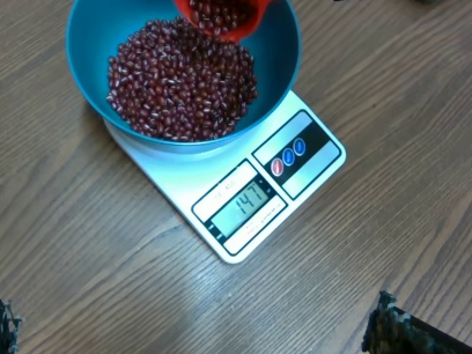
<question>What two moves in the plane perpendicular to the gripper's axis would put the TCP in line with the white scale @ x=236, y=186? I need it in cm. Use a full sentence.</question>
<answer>The alignment correction needed for the white scale @ x=236, y=186 in the gripper frame is 3.7 centimeters right and 6.9 centimeters down.</answer>
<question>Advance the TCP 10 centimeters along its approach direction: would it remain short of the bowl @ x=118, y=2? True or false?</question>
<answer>True</answer>
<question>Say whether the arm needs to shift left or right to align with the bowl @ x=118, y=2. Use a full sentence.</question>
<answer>Relative to my fingers, the bowl @ x=118, y=2 is on my left.</answer>
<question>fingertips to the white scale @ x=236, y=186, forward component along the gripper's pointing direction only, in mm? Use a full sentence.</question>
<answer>Projected onto the approach axis, the distance from the fingertips to the white scale @ x=236, y=186 comes to 222 millimeters.</answer>
